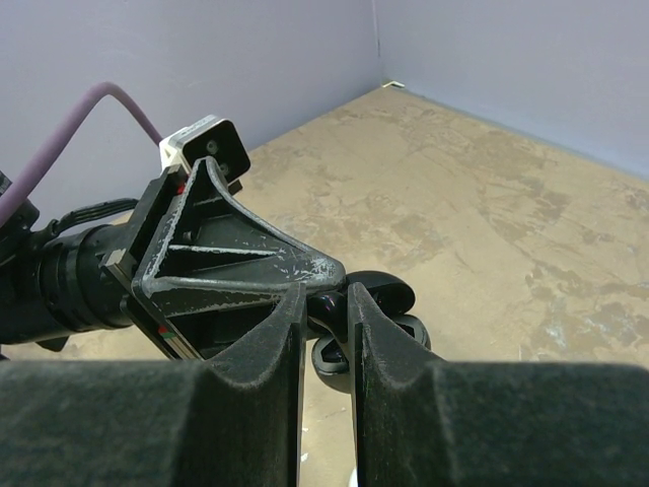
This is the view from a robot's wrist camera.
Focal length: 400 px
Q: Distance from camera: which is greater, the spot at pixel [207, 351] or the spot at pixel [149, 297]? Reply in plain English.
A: The spot at pixel [207, 351] is deeper.
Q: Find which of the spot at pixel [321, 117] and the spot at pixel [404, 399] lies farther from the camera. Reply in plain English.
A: The spot at pixel [321, 117] sits farther back.
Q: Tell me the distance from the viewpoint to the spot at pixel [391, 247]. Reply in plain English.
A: Approximately 45.4 centimeters.
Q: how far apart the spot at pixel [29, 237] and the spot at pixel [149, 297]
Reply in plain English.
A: I'd say 9.6 centimeters.
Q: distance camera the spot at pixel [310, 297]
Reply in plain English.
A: The spot at pixel [310, 297] sits about 15.7 centimeters away.
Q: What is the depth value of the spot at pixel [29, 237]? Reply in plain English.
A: About 20.5 centimeters from the camera.
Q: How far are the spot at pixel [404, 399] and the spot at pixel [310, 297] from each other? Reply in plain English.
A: Just about 11.3 centimeters.
